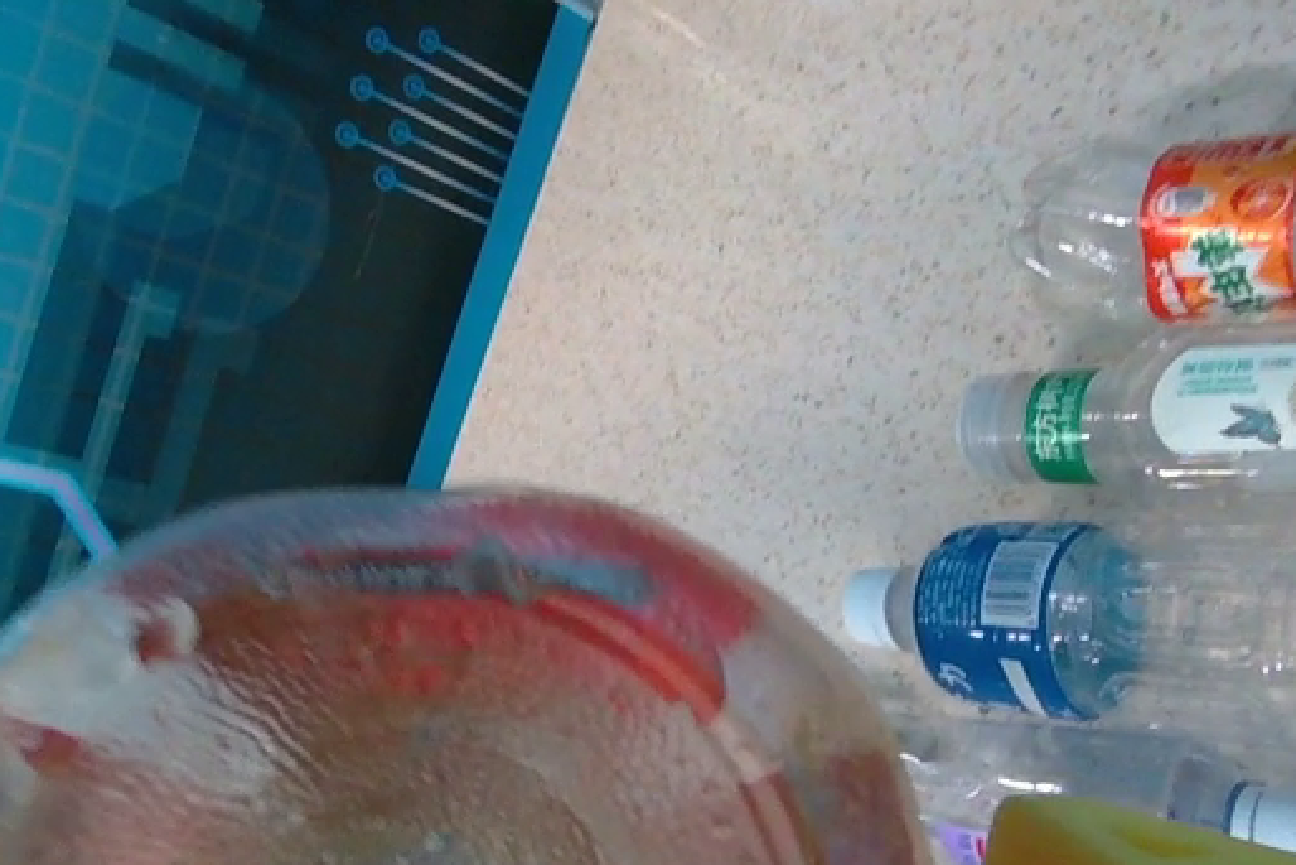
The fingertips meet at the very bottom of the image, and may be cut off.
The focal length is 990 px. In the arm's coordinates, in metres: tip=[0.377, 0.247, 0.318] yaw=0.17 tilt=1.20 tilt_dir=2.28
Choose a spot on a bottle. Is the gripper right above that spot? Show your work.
Bottle: at (1203, 407)
Going straight down, the gripper lands: right of the image
Error right in the image: about 0.005 m (as if seen from straight overhead; perspective puts the point's pixel left of the landing spot)
Error up in the image: about 0.133 m
Image right, in the arm's axes = (cos(yaw), sin(yaw)) = (cos(0.17), sin(0.17)) = (0.986, 0.169)
Image up, in the arm's axes = (-sin(yaw), cos(yaw)) = (-0.169, 0.986)
Move = error right * image right + error up * image up = 0.005 * (0.986, 0.169) + 0.133 * (-0.169, 0.986) = (-0.018, 0.132) m
Target = tip + move = (0.377, 0.247) + (-0.018, 0.132) = (0.359, 0.379) m
Length of the move = sqrt((-0.018)^2 + 0.132^2) = 0.133 m
Lined up (within 0.02 m)? 0.133 >= 0.02, so no
